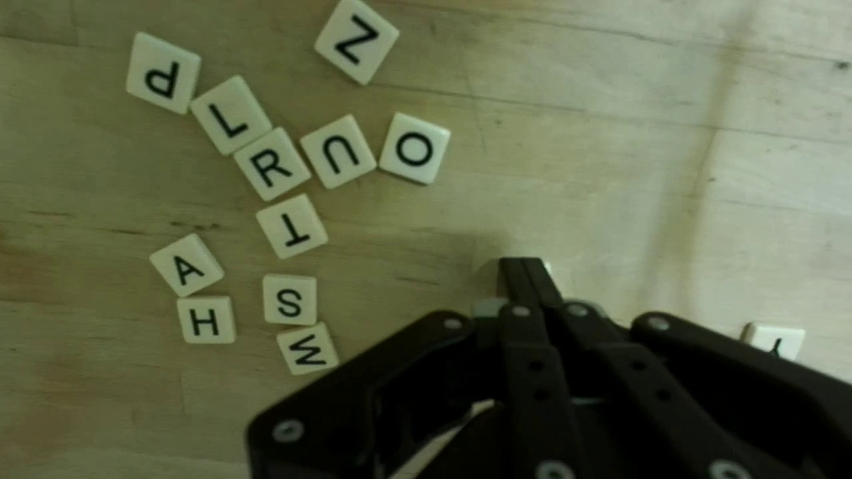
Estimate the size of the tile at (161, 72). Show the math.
Real size ≈ 1.9 cm
Edges: (150, 102), (172, 45)
Size in the image = √((172 - 150)² + (102 - 45)²) = 61 px
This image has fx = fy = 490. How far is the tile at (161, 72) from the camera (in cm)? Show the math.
Distance = focal length · real size / size in the image = 490 · 1.9 / 61 = 15.3 cm
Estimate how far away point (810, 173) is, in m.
0.16
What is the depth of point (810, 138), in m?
0.16
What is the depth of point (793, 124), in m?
0.15
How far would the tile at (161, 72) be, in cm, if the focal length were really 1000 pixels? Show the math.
Distance = focal length · real size / size in the image = 1000 · 1.9 / 61 = 31.1 cm
